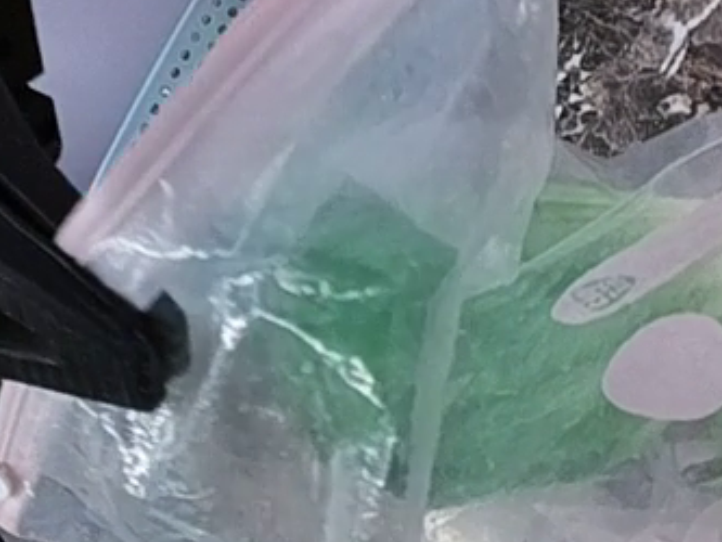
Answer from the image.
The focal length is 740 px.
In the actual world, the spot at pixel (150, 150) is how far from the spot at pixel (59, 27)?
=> 65.1 centimetres.
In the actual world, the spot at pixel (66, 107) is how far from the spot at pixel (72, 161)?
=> 5.7 centimetres.
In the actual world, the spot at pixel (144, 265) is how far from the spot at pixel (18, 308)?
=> 1.8 centimetres.
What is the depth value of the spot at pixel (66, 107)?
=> 68.0 centimetres.
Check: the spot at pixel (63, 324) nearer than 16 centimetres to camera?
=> Yep.
